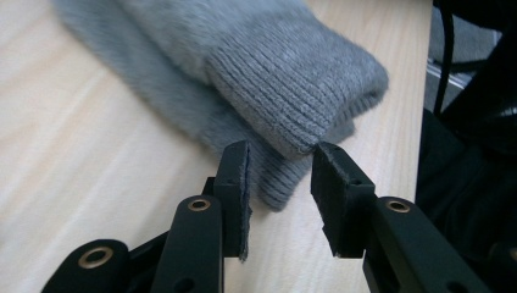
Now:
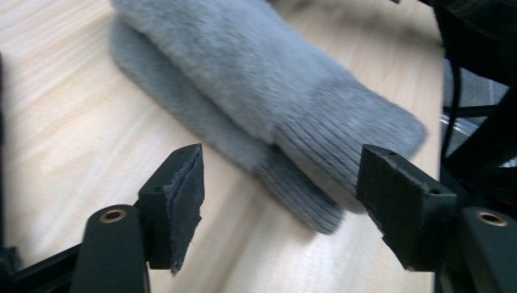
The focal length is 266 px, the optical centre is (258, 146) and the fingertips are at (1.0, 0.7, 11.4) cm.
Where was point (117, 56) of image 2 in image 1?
[59, 11]
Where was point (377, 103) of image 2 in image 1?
[325, 37]
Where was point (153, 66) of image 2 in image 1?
[98, 22]
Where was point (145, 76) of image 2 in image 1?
[90, 33]
